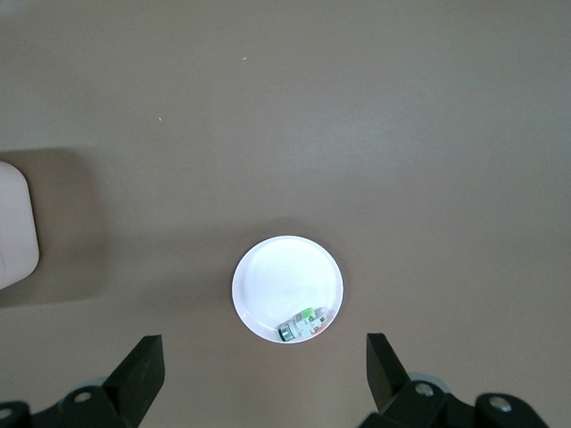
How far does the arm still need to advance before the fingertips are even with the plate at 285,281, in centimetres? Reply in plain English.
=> The fingertips would draw even with the plate at 285,281 after a forward move of 41.3cm.
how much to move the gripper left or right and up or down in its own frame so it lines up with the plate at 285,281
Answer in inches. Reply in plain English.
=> In the tool frame, pointing the fingers straight at the plate at 285,281 calls for a shift of 0.5in to the right and 4.0in down.
